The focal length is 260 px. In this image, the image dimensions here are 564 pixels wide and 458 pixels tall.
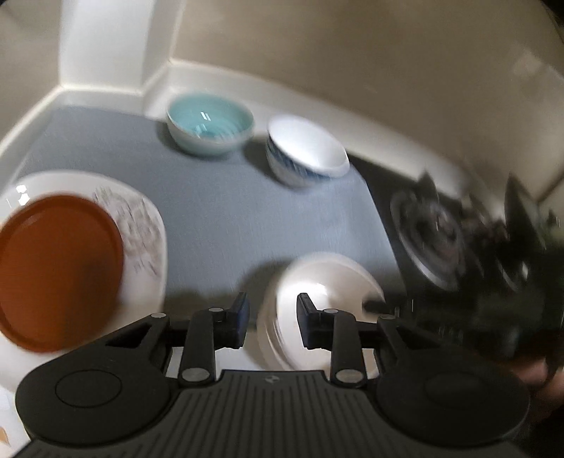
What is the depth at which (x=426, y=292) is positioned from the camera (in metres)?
0.337

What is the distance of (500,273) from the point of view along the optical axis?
501 millimetres

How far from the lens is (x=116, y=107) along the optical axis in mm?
301

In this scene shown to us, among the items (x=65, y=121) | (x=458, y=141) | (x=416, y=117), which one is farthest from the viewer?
(x=458, y=141)

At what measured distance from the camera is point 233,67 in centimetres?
41.3

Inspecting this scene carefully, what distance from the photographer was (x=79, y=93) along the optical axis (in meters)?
0.265

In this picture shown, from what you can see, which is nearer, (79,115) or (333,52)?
(79,115)

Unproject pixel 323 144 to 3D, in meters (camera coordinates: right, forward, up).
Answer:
(0.071, 0.370, 0.136)

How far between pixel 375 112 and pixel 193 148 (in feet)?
1.348

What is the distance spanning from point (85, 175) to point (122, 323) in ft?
0.492

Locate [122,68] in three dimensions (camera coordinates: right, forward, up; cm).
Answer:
(-21.3, 26.3, 23.3)

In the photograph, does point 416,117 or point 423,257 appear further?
point 416,117

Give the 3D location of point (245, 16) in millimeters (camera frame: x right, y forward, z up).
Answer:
(-52, 331, 377)

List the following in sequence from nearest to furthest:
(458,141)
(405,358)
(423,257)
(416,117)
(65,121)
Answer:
(405,358) → (65,121) → (423,257) → (416,117) → (458,141)

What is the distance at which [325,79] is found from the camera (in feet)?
1.447

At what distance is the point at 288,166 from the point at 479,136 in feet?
2.060

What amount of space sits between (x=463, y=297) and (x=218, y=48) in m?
0.622

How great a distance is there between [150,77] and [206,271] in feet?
1.032

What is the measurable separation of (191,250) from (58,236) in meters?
0.135

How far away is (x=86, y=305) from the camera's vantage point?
0.163m

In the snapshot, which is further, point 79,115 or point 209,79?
point 209,79

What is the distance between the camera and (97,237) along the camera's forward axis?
195mm

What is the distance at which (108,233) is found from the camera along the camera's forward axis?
199 mm
